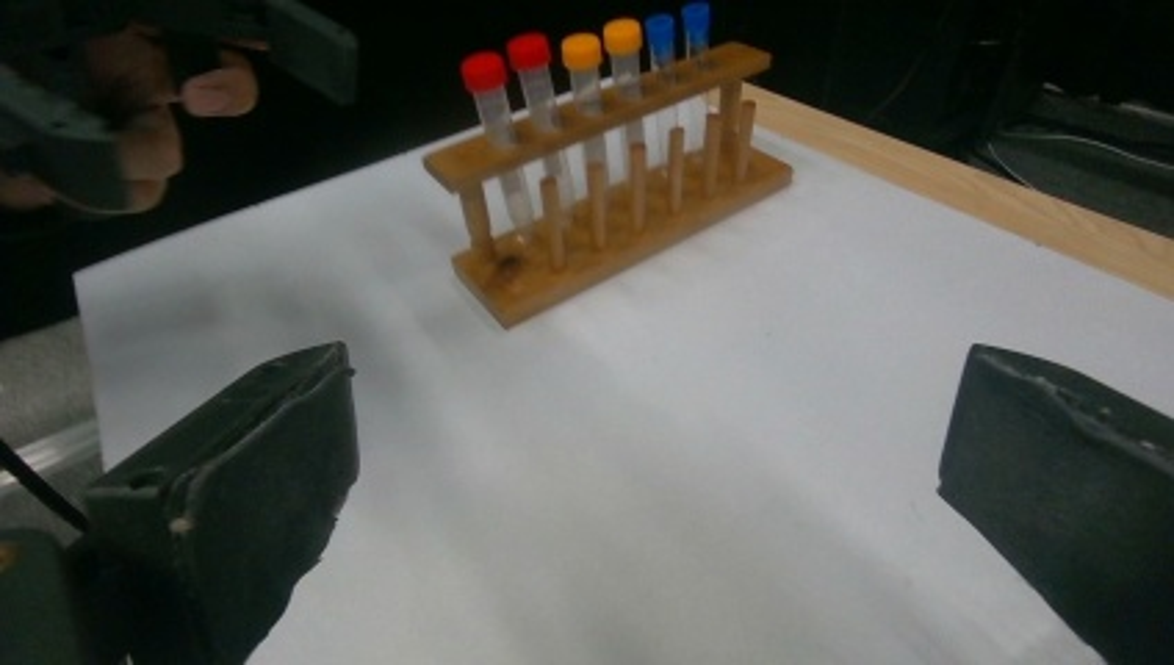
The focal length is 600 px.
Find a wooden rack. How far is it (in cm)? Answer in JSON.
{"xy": [535, 264], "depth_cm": 36.5}
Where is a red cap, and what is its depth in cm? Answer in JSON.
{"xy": [474, 73], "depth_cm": 31.0}
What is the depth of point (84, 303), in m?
0.398
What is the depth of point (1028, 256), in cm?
35.9
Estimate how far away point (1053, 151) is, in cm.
159.7
